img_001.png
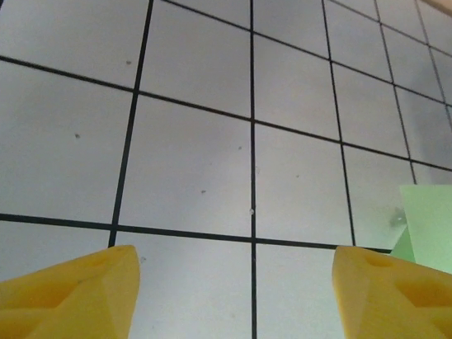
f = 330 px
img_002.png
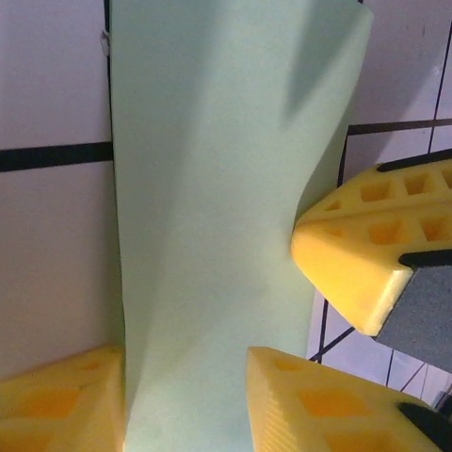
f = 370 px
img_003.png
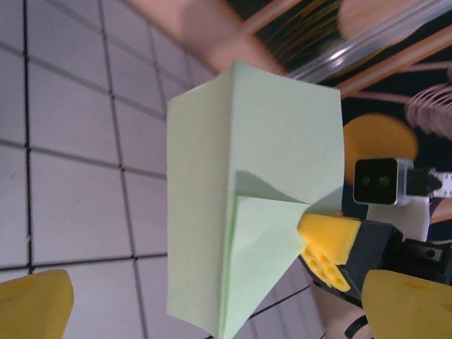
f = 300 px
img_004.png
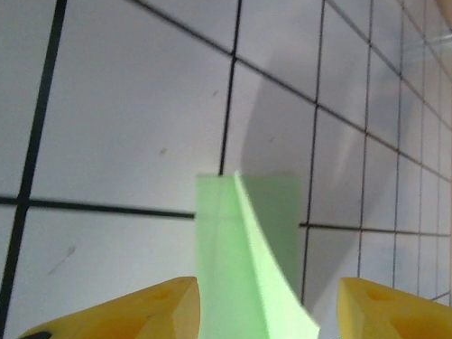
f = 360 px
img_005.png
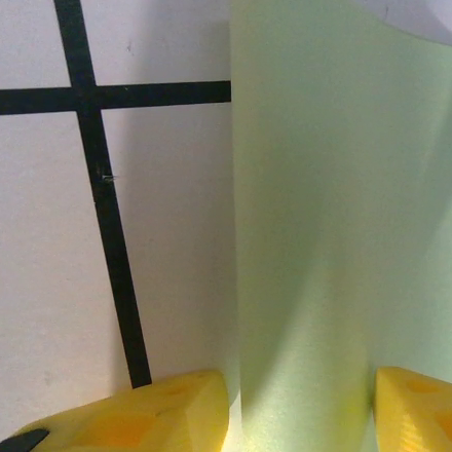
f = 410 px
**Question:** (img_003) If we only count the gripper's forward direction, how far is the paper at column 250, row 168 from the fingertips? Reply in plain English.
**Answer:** About 0.112m, forward only.

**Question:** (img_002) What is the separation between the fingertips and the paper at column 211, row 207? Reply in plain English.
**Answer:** Distance is 0.042m.

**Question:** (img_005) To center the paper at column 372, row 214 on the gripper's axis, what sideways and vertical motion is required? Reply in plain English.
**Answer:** 0.018m to the right and 0.036m up, roughly.

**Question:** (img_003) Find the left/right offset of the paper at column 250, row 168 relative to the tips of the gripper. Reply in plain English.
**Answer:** For the paper at column 250, row 168: 0.024m to the right.

